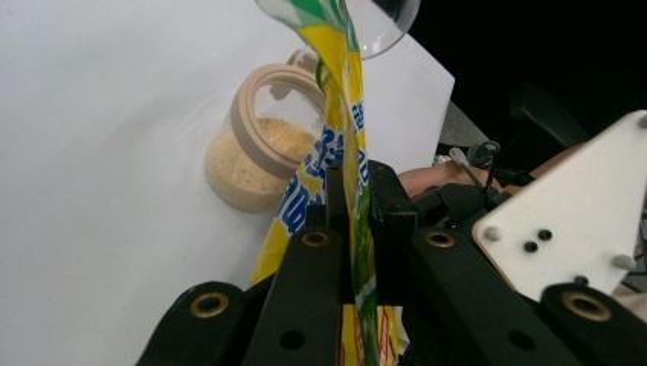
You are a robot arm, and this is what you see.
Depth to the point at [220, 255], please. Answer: It's about 251 mm away.
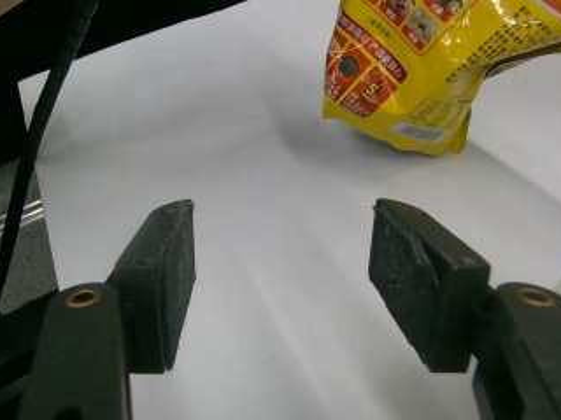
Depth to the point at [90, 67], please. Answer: It's about 348 mm away.
